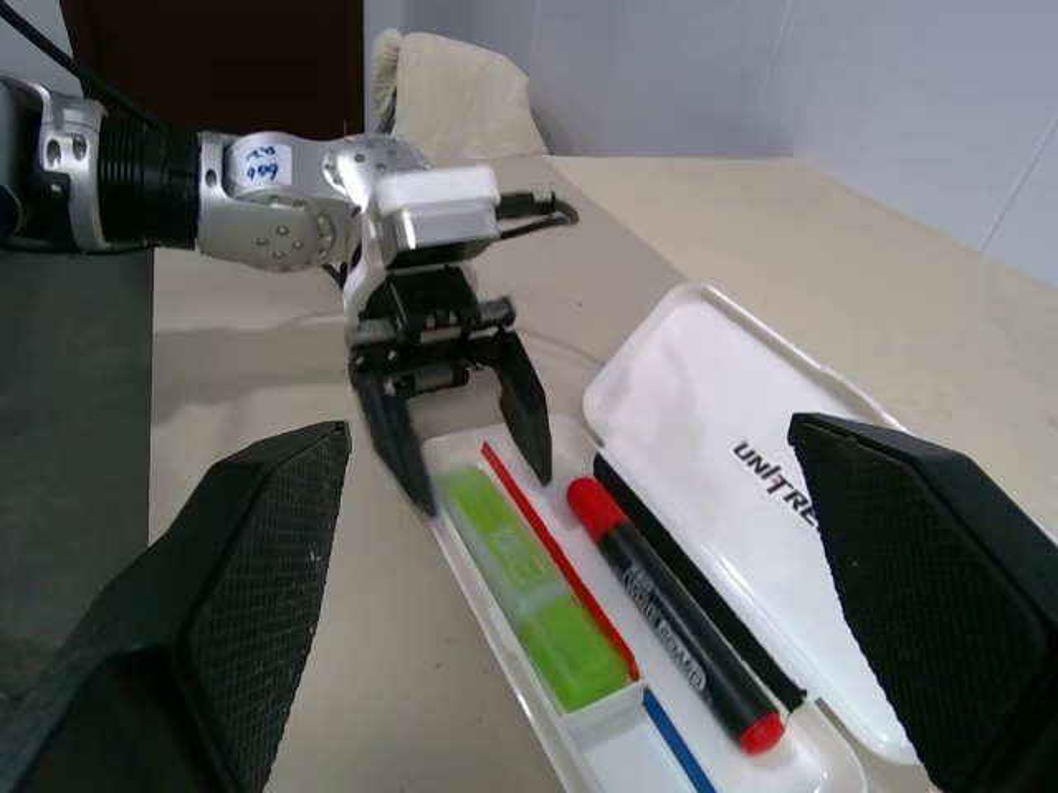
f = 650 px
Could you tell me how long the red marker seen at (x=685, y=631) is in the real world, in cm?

13.0 centimeters

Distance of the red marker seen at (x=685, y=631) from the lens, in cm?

24.7 centimeters

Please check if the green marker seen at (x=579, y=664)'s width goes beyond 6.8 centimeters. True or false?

False

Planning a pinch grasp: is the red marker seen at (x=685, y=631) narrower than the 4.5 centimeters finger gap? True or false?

True

